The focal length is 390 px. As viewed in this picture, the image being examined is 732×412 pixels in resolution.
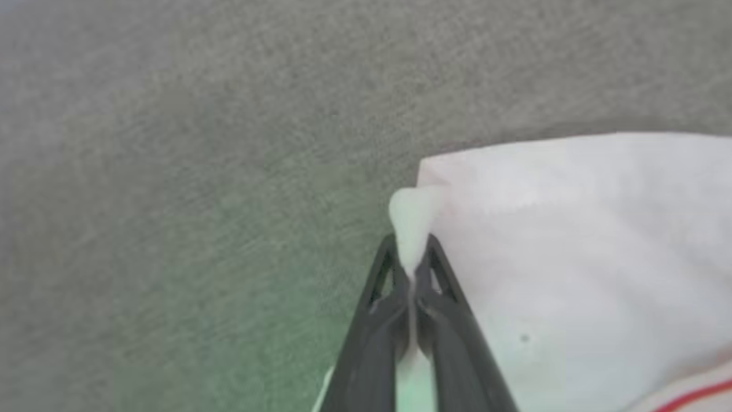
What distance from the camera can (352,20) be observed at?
0.431 ft

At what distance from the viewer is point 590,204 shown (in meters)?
0.11

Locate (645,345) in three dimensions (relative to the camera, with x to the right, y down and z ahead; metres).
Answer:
(0.088, 0.044, 0.113)

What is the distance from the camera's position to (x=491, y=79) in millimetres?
127

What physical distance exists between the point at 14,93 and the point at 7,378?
0.10 metres

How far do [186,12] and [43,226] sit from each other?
88mm

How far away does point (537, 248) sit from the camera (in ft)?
0.39

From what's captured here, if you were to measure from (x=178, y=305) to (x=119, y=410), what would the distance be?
41 mm

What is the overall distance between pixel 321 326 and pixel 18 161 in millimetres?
122

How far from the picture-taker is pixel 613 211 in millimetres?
114

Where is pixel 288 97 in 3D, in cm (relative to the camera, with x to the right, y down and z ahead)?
(-2.7, -3.7, 13.4)

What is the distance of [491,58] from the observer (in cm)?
12.6

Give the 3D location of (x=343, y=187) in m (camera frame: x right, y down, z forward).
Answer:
(-0.008, -0.006, 0.130)

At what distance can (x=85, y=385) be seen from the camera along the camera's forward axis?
0.448 ft

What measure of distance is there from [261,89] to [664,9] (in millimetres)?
144

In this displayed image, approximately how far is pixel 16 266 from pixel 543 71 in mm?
190

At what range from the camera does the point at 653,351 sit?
0.370 ft

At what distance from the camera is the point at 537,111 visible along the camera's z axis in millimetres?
125
